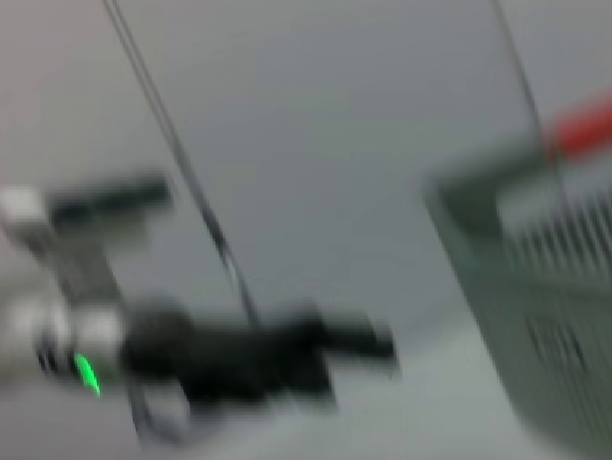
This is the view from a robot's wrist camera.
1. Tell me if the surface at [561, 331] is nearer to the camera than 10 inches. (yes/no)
No.
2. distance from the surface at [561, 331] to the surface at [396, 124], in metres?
Estimated: 0.458 metres.
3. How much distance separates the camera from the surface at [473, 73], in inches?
Depth: 35.9 inches.
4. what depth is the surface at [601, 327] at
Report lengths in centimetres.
The surface at [601, 327] sits about 43.2 centimetres away.
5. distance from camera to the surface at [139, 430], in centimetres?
89.0 centimetres or so.
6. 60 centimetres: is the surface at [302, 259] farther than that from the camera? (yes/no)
Yes.
